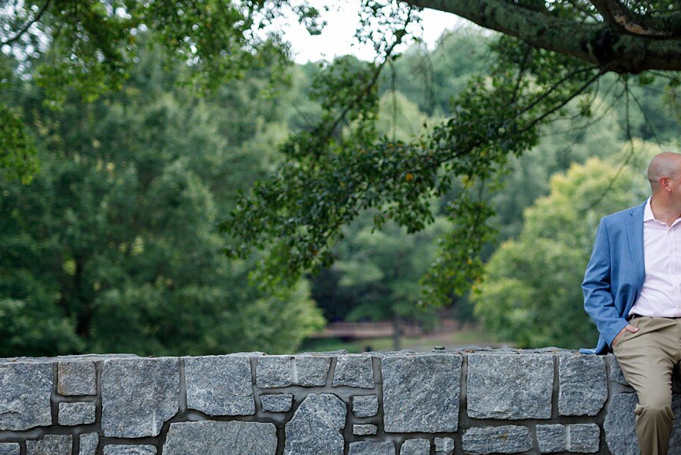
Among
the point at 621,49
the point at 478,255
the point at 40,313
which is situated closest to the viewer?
the point at 621,49

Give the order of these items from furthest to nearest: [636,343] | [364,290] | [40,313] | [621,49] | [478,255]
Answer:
[364,290]
[40,313]
[478,255]
[621,49]
[636,343]

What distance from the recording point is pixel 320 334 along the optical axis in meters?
41.4

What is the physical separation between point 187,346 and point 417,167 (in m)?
16.5

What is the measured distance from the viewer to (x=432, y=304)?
9.92 m

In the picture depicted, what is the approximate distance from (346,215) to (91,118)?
1604cm

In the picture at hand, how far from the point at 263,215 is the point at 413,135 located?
1449 millimetres

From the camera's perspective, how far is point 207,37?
10.1 m

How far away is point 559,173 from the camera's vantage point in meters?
35.3

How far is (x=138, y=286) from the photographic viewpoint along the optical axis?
2320cm

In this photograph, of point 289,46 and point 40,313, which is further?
point 40,313

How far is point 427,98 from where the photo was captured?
29.8ft

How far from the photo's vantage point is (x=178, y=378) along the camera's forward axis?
167 inches

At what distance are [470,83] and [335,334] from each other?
33.7m

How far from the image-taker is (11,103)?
21655 mm

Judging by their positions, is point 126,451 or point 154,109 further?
point 154,109

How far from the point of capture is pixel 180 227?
2372 cm

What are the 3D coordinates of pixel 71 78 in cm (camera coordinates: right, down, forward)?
(-286, -159, 1108)

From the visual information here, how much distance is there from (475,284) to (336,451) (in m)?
5.82

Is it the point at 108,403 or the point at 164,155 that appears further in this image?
the point at 164,155

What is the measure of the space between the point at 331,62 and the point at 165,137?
14366 mm

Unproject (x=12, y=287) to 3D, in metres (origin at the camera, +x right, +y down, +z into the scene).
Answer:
(-7.14, 1.32, 22.64)

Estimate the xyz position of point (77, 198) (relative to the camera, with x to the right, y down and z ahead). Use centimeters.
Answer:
(-588, -65, 2319)
